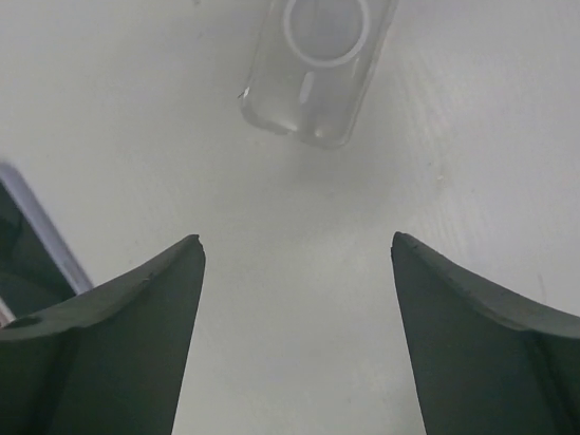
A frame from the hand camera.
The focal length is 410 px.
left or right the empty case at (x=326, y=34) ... right
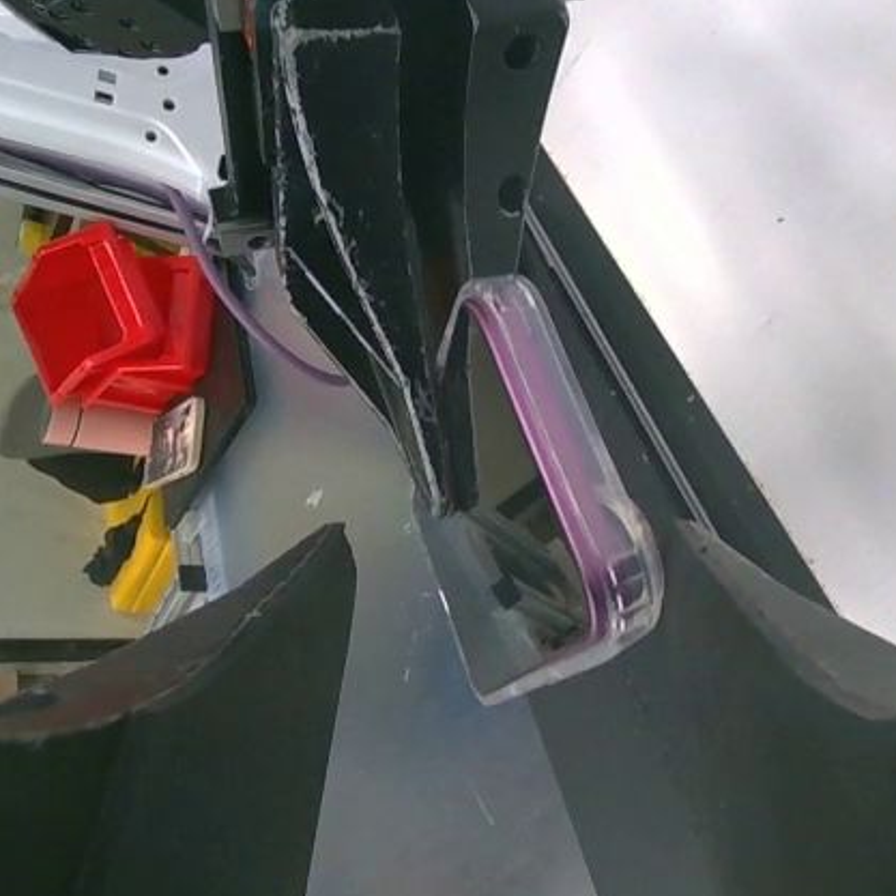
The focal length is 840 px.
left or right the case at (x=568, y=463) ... right
